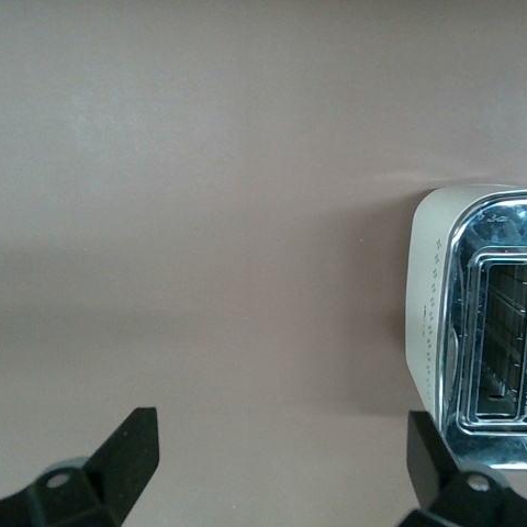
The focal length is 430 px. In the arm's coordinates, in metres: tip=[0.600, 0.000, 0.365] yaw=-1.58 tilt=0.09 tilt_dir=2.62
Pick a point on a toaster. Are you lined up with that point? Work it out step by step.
Toaster: pixel (520, 325)
Spot straight below the gripper: (315, 257)
Gap right in the image ≈ 0.179 m
Gap up in the image ≈ -0.031 m
Image right, in the arm's axes = (cos(yaw), sin(yaw)) = (cos(-1.58), sin(-1.58)) = (-0.009, -1.000)
Image up, in the arm's axes = (-sin(yaw), cos(yaw)) = (1.000, -0.009)
Move = gap right × image right + gap up × image up = 0.179 × (-0.009, -1.000) + (-0.031) × (1.000, -0.009) = (-0.033, -0.179) m
Target = tip + move = (0.600, 0.000) + (-0.033, -0.179) = (0.567, -0.179) m
Distance to move = √((-0.033)² + (-0.179)²) = 0.182 m
Lined up (within 0.02 m)? 0.182 ≥ 0.02, so no
